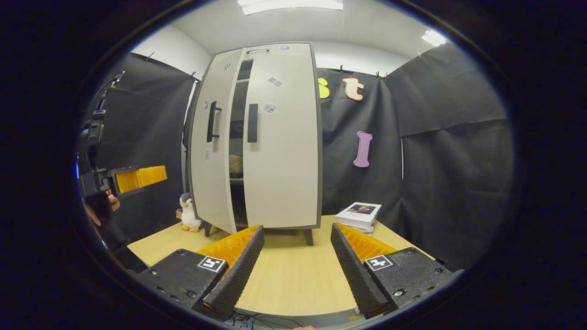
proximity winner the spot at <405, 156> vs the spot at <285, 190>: The spot at <285, 190>.
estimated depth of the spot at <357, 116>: 0.97 metres.
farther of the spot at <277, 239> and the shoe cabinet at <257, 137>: The spot at <277, 239>.
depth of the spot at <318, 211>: 0.50 metres.
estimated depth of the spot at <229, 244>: 0.10 metres.
